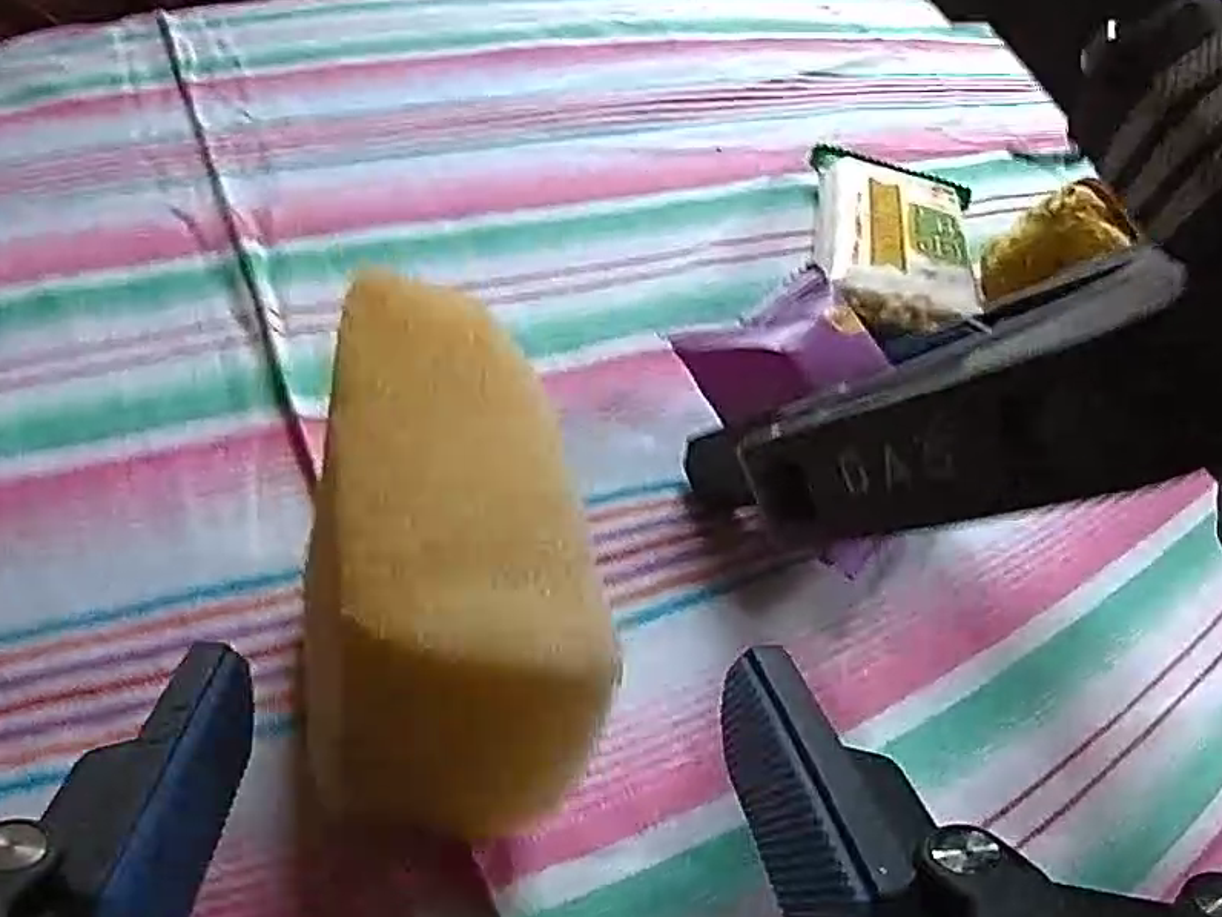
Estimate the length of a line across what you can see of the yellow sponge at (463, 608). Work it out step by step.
Physical size ≈ 7.5 cm
Edges: (433, 827), (502, 333)
Size in pixels = √((502 − 433)² + (827 − 333)²) = 499 px
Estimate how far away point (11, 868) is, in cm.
6.9
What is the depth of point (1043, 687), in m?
0.174
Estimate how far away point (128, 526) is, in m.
0.182
